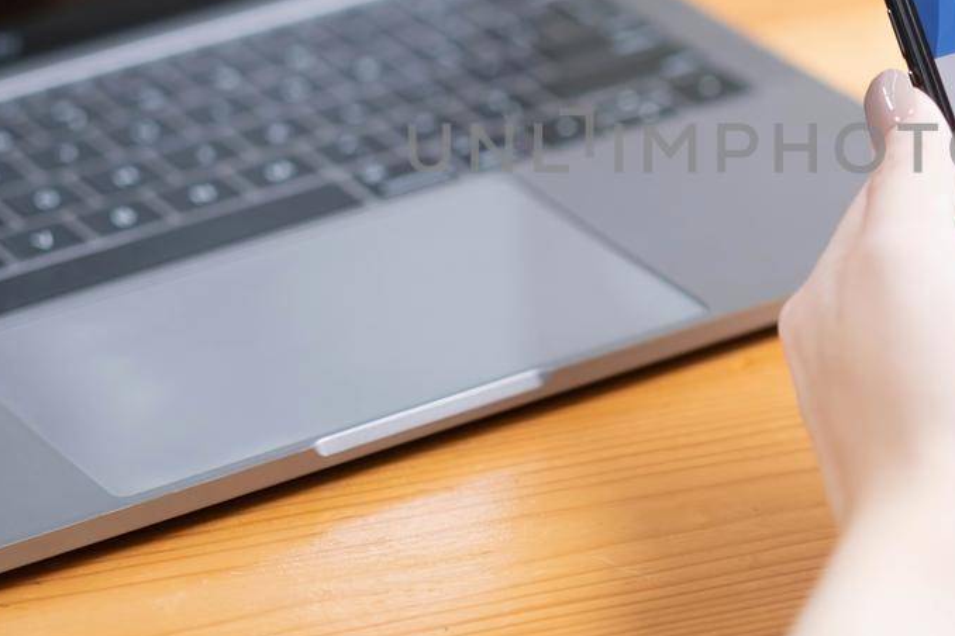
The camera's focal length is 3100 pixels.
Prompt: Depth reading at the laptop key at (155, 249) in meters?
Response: 0.674

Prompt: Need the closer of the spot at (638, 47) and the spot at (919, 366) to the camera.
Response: spot at (919, 366)

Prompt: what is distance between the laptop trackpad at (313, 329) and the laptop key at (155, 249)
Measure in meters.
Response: 0.051

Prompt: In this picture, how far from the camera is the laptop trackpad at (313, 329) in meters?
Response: 0.644

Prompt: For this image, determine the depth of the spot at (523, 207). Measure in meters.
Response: 0.685

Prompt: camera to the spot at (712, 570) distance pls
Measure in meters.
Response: 0.594

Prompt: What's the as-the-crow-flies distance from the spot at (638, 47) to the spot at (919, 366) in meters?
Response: 0.217

